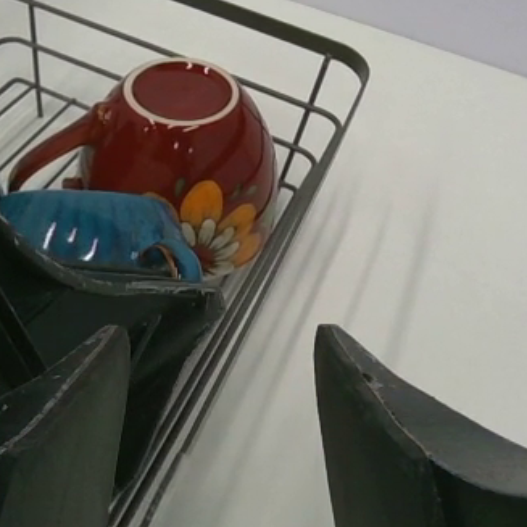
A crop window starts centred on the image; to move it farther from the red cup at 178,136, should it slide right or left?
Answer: right
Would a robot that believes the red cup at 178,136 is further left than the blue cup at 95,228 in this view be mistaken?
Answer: yes
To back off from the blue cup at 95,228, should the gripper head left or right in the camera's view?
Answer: right
